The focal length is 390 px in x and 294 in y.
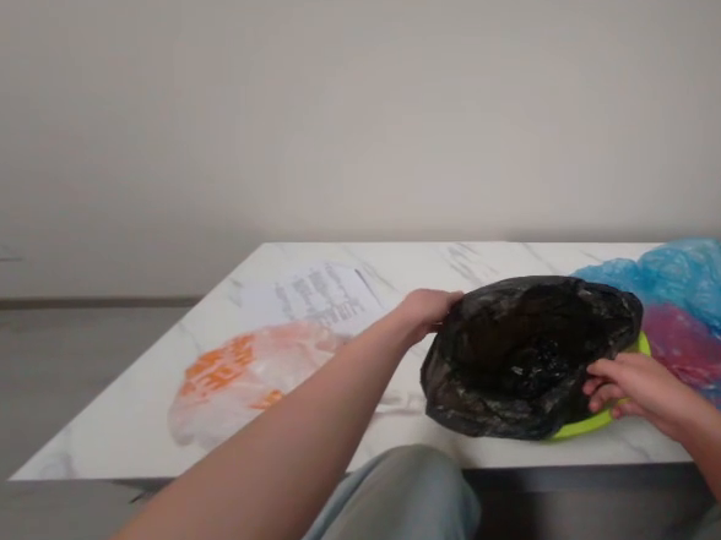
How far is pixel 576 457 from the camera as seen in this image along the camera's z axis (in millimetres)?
548

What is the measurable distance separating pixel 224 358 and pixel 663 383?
0.591 m

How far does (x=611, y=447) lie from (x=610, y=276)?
0.375 meters

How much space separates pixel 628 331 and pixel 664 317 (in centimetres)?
21.6

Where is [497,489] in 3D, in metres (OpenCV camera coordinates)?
(0.221, 0.490, 0.696)

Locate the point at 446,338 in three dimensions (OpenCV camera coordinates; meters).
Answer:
(0.105, 0.121, 0.534)

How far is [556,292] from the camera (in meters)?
0.520

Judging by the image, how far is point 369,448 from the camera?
67.7cm

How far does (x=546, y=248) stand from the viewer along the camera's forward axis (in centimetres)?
90.8

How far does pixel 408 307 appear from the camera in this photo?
500 mm

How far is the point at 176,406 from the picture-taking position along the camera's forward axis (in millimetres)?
719

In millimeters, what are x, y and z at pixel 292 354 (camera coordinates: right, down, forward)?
(-79, 153, 684)

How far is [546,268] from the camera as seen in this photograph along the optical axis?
0.831m

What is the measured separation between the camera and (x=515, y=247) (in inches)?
36.83

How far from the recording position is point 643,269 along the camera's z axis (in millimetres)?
661

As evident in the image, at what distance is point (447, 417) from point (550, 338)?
0.902ft
